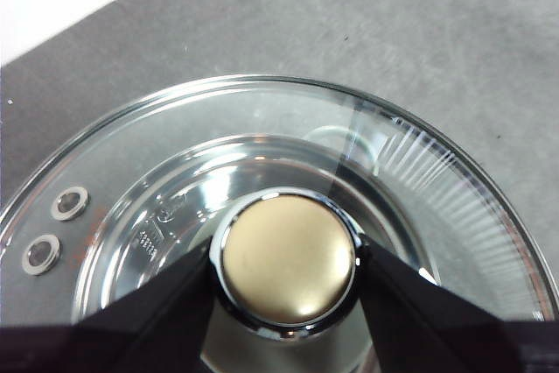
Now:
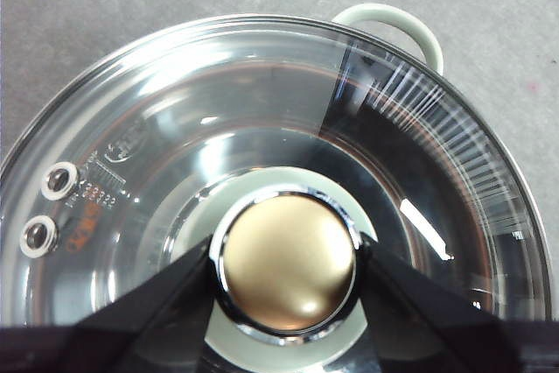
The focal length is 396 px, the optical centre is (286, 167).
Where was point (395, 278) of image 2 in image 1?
on the gripper
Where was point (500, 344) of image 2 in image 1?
on the gripper
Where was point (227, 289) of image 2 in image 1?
moved
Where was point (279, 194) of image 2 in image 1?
moved
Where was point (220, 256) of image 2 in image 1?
moved
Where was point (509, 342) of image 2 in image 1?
on the gripper
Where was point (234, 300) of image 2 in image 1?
moved
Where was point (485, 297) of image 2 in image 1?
hidden
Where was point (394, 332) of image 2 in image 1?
on the gripper
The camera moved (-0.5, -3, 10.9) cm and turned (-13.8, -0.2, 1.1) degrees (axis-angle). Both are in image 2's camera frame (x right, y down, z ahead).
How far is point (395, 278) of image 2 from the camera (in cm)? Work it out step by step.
In image 1: it moves with the camera, so can't triangulate
Estimated depth ≈ 9.7 cm
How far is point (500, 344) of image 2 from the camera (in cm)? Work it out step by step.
In image 1: it moves with the camera, so can't triangulate
Estimated depth ≈ 5.5 cm
